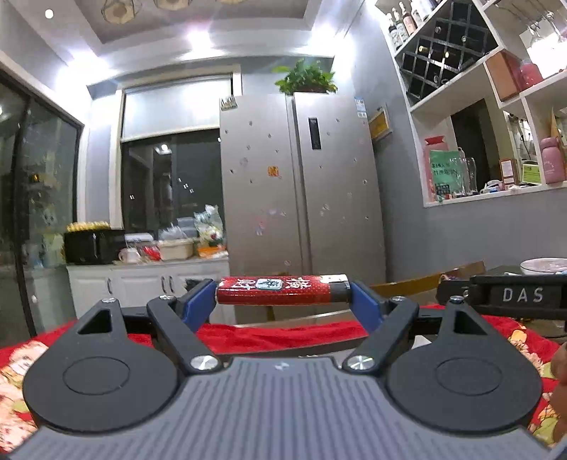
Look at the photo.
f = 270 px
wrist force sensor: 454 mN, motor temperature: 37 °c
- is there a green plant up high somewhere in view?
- yes, there is
- The silver fridge @ 301,184 — depth? No need to be exact.
- Maybe 1.5 m.
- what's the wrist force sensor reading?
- the wrist force sensor reads 454 mN.
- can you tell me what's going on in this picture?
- a dark gripper is holding a small red patterned object above a red patterned cloth, with a silver fridge, white cabinets and wall shelves behind it.
- Could you estimate how far the red cloth @ 283,334 is from the camera? No need to be exact.
- The red cloth @ 283,334 sits about 0.4 m away.
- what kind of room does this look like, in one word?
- kitchen
